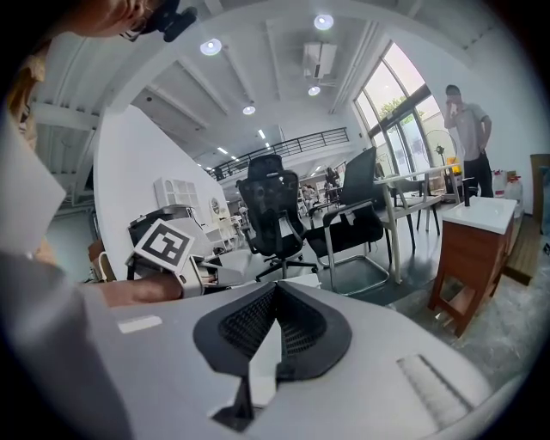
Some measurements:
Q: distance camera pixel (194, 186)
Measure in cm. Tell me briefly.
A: The camera is separated from pixel (194, 186) by 288 centimeters.
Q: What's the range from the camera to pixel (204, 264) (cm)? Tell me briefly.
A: The depth of pixel (204, 264) is 17 centimeters.
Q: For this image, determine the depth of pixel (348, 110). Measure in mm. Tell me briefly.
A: The camera is separated from pixel (348, 110) by 4102 millimeters.
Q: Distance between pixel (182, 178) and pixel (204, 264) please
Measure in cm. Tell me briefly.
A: The 3D distance between pixel (182, 178) and pixel (204, 264) comes to 332 centimeters.
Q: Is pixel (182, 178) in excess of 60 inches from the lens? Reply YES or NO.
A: YES
